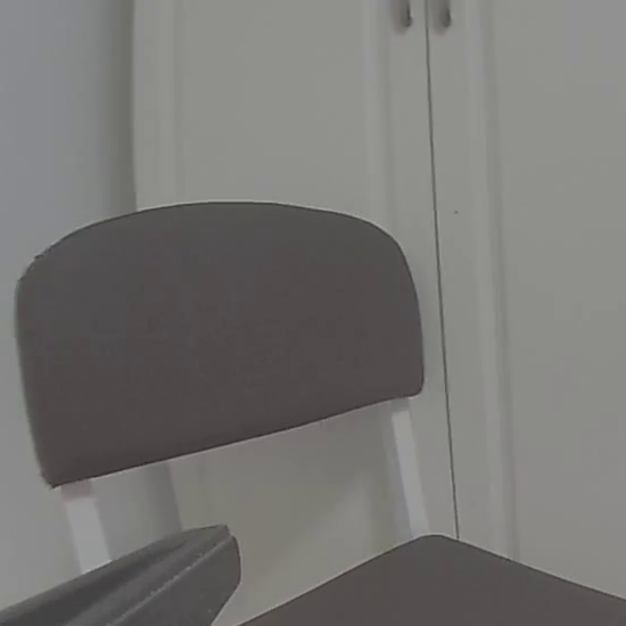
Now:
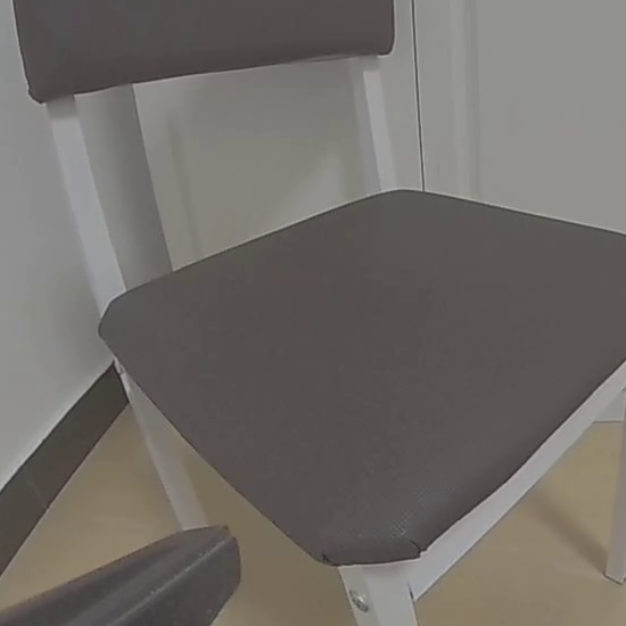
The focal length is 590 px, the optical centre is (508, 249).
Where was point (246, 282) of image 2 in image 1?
out of view
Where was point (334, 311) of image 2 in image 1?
out of view
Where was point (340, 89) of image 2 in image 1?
[368, 426]
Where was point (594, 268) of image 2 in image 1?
out of view
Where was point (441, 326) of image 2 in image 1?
out of view
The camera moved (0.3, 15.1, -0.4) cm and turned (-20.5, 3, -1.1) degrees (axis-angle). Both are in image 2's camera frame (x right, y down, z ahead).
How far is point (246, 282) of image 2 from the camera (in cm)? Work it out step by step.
In image 1: out of view, so can't triangulate
Depth ≈ 45.9 cm
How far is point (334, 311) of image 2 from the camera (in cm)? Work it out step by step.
In image 1: out of view, so can't triangulate
Depth ≈ 41.3 cm
